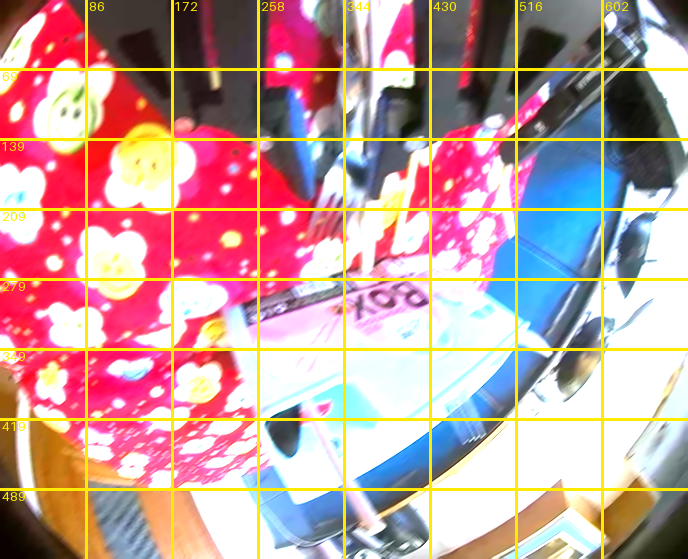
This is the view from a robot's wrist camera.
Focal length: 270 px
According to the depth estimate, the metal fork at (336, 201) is 13.2 centimetres from the camera.
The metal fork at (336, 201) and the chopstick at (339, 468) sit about 11.7 centimetres from each other.
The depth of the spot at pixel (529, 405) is 70.0 centimetres.
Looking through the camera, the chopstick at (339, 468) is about 6.4 centimetres away.
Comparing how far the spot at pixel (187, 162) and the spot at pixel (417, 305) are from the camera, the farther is the spot at pixel (417, 305).
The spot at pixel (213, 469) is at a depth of 23.4 centimetres.
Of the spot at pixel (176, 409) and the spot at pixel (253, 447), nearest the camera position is the spot at pixel (176, 409).
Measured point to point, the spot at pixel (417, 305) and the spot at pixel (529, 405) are 100.3 centimetres apart.
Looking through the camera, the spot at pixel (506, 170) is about 16.3 centimetres away.
